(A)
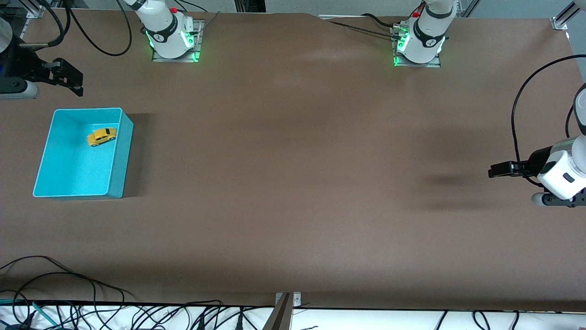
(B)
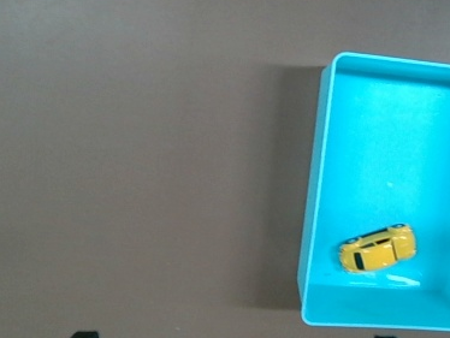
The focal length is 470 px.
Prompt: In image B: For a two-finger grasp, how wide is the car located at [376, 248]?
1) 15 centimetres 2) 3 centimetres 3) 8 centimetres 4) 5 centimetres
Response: 4) 5 centimetres

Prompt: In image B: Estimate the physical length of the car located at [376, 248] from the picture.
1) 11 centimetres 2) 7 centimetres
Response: 1) 11 centimetres

